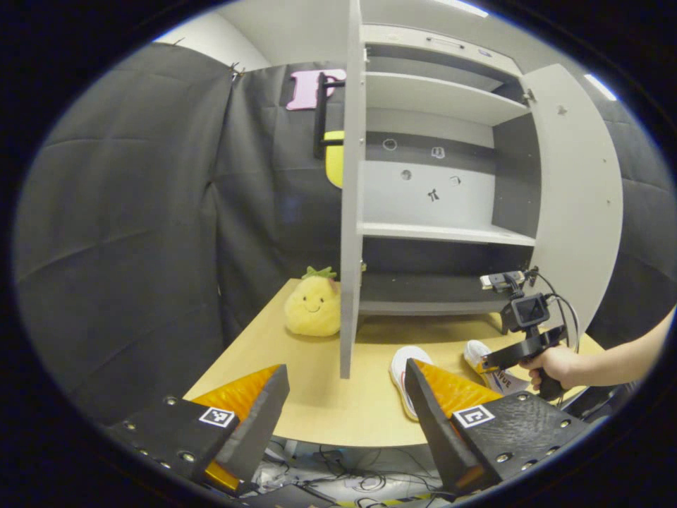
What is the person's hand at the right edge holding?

It is holding a black hand-held device with a camera mounted on it.

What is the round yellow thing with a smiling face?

A plush toy

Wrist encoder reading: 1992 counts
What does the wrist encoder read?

The wrist encoder reads 1992 counts.

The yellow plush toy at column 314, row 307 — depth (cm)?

around 55.9 cm

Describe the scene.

A grey and white cabinet with open doors stands on a light wooden table, with a yellow plush toy and a pair of white shoes nearby. Gripper jaws with orange pads reach in from the bottom, and a person's hand holds a black device on the right. Black fabric hangs in the background.

